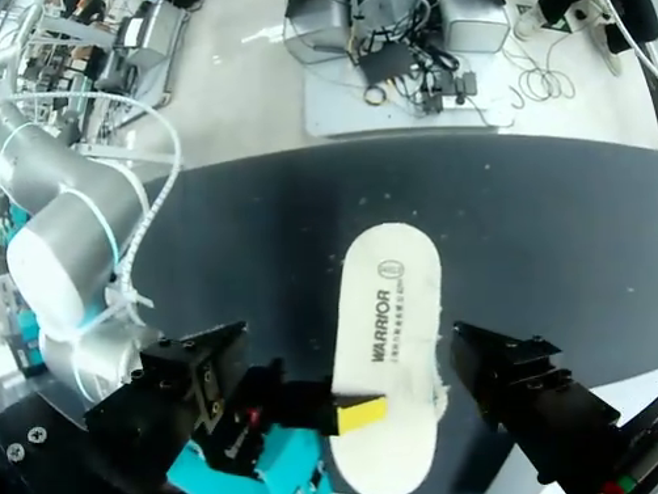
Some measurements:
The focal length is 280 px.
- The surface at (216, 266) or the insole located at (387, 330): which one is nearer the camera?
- Closer: the insole located at (387, 330)
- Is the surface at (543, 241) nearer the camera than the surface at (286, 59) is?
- Yep.
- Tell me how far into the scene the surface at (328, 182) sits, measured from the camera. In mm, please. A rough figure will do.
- Looks like 336 mm.
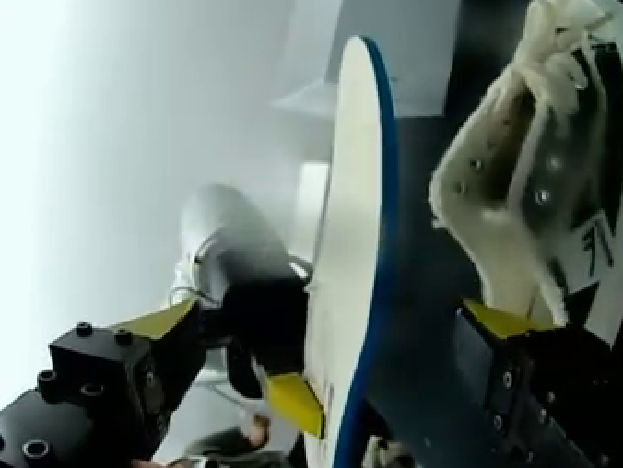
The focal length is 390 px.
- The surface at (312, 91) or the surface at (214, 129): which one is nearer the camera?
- Closer: the surface at (312, 91)
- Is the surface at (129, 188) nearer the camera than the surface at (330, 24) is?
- Nope.
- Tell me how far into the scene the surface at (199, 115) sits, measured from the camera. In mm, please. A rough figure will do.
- Looks like 1498 mm.
